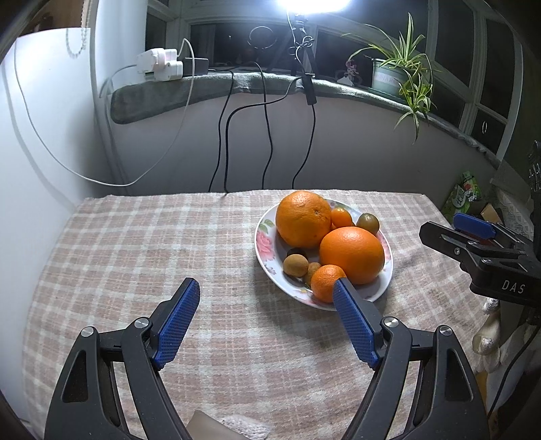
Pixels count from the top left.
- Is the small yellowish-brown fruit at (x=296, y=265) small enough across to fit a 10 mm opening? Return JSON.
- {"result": false}
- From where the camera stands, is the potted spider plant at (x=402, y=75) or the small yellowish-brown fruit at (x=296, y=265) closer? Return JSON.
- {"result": "small yellowish-brown fruit"}
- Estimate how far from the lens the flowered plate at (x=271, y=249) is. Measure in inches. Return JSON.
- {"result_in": 9.5}
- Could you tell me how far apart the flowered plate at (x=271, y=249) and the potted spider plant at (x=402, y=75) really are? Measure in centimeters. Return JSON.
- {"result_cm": 56.0}
